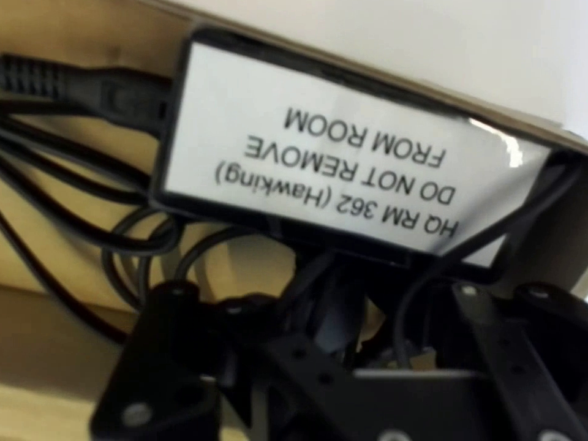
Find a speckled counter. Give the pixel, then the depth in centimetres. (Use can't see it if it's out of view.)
can't see it
